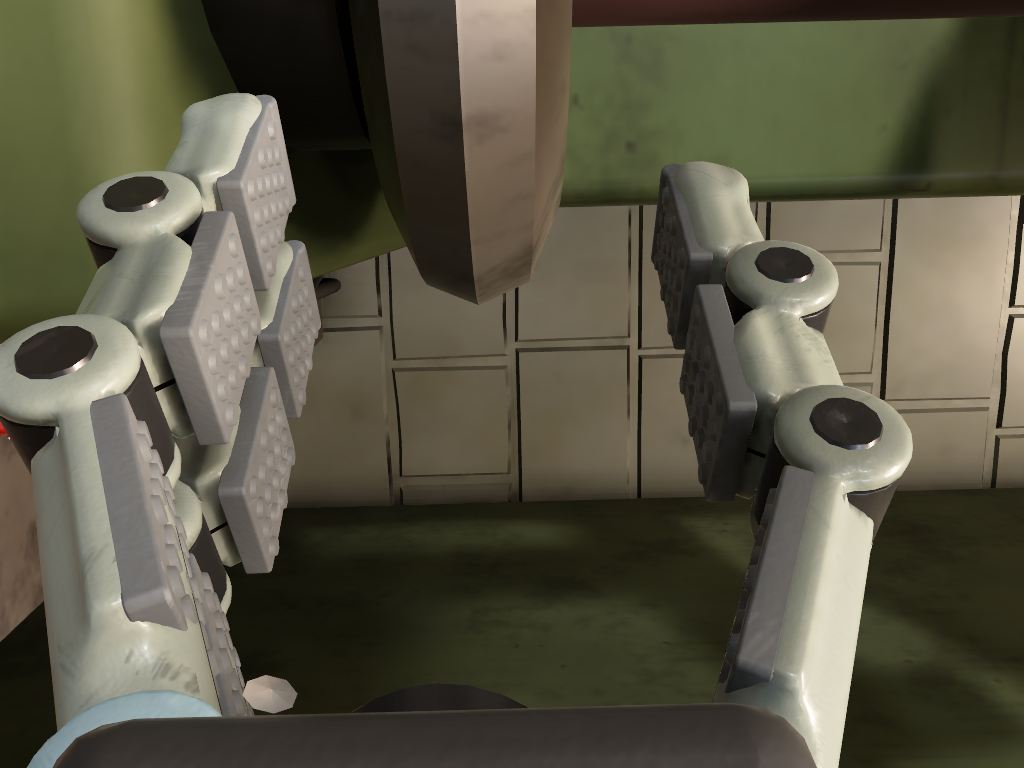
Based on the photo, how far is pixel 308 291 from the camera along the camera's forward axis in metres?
0.152

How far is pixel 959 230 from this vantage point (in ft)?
2.921

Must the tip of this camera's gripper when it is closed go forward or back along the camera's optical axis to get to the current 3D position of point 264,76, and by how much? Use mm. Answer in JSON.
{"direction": "forward", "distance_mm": 65}

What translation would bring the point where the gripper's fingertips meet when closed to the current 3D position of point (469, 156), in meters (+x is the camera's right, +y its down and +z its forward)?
(-0.003, -0.021, 0.030)

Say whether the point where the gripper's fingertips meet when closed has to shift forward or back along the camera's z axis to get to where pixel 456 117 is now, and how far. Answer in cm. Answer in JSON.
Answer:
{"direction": "forward", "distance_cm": 2.3}

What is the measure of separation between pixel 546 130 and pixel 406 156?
0.029 m

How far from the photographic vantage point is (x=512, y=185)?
18.5 cm

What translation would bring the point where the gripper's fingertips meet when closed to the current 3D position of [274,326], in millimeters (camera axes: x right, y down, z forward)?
(-31, 14, -9)

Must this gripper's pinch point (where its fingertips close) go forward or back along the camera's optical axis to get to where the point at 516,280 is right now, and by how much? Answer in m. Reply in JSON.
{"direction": "forward", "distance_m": 0.085}

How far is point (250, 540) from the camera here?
11.8 centimetres

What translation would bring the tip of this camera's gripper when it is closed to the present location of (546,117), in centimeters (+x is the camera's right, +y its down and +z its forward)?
(1.2, -3.1, 3.6)

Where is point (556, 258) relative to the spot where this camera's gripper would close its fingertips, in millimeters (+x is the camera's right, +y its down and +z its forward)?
(50, -102, 748)

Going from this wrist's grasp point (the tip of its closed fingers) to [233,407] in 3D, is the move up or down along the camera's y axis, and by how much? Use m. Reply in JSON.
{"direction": "down", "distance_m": 0.026}

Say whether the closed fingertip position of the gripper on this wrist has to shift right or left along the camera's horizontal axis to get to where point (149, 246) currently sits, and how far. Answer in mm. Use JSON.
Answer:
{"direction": "left", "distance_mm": 38}

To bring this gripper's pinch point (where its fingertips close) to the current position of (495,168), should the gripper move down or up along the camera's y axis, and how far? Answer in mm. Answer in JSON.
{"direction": "up", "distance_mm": 20}

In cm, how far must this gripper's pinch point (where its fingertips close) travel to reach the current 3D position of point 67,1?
9.1

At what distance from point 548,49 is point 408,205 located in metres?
0.044

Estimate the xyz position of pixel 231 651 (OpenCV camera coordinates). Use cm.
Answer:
(-3.3, 3.1, 10.4)

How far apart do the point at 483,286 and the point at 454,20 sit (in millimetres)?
76

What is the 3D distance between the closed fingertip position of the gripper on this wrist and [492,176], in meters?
0.041
